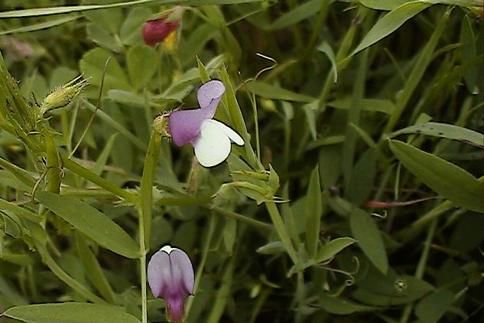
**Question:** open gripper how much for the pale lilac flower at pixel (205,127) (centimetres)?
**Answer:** 1.3cm

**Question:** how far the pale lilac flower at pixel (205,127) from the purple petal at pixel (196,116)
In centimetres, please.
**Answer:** 0.3cm

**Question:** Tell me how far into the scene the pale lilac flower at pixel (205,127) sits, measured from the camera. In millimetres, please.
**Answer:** 236mm

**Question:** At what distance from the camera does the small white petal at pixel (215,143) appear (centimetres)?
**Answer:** 23.2cm

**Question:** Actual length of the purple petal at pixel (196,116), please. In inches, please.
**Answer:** 0.6in

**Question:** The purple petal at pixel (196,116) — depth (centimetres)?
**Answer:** 23.5cm

